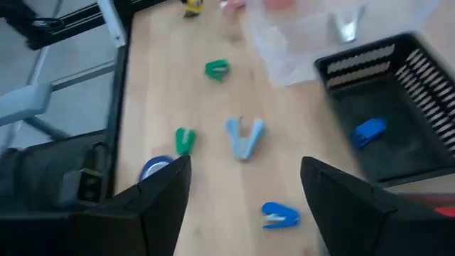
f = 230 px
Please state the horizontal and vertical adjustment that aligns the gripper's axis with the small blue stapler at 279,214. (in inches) right 1.8 inches, down 4.5 inches
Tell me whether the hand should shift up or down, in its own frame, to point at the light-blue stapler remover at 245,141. down
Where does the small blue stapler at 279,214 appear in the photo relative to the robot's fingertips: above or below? below
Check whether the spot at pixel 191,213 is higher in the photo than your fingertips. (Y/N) N
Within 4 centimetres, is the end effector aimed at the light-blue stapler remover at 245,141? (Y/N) N
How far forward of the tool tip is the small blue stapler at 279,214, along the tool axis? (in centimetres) approximately 9.8 centimetres
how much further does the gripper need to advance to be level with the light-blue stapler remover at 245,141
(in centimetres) approximately 17.1 centimetres
